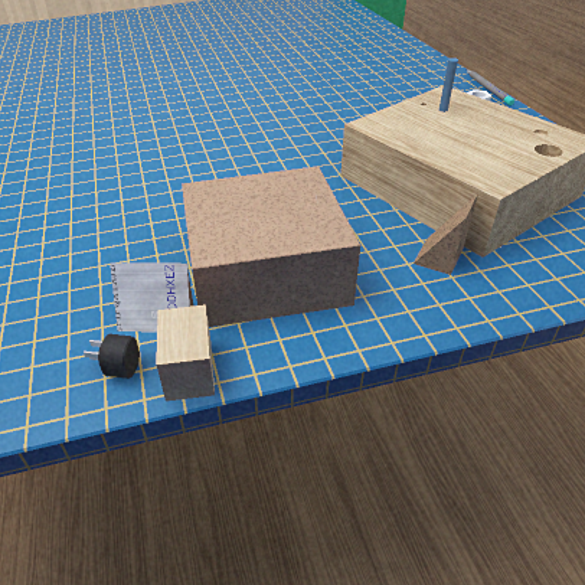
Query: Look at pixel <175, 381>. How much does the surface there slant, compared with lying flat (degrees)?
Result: ~90 deg
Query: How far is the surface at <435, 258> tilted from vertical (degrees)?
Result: ~0 deg
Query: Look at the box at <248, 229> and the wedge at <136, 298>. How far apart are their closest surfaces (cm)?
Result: ~0.4 centimeters
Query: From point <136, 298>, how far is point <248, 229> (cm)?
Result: ~12.2 centimeters
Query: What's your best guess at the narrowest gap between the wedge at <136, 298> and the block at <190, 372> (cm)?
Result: ~1.4 centimeters
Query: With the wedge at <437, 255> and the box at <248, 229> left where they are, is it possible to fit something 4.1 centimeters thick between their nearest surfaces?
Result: yes
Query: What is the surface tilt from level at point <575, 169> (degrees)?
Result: ~90 deg
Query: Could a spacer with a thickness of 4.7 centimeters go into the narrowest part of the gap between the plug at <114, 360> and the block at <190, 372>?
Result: no
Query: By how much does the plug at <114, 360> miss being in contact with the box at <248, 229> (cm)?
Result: ~6.2 centimeters
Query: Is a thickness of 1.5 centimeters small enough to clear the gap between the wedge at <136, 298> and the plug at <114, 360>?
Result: yes
